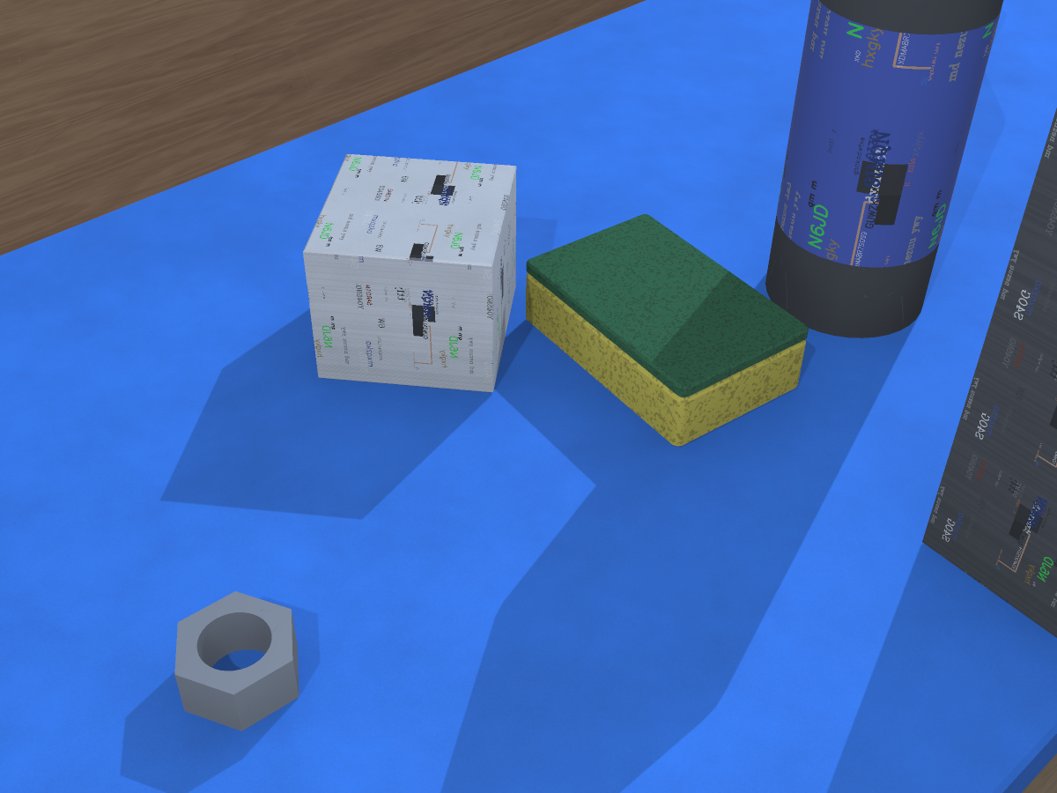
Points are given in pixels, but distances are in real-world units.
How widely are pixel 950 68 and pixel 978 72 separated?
0.020 meters

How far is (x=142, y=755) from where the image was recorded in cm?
42.0

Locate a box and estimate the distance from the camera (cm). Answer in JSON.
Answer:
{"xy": [413, 272], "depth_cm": 52.4}

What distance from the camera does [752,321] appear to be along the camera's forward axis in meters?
0.548

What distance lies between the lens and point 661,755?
1.385ft

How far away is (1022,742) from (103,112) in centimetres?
67.3

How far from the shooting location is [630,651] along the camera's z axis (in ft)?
1.491

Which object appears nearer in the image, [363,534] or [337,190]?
[363,534]

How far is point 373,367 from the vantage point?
22.03 inches

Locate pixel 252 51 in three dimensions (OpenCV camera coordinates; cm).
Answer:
(-19.3, -24.1, 89.0)

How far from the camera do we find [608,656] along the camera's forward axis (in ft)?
1.485

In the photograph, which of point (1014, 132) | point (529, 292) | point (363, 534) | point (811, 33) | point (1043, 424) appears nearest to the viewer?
point (1043, 424)

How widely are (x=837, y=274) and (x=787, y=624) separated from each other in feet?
0.599

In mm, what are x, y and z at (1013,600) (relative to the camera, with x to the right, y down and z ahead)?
(179, 75, 470)

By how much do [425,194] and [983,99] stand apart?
0.402 m

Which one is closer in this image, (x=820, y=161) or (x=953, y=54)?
(x=953, y=54)

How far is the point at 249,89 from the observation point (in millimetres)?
904

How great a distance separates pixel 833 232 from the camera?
0.563 metres
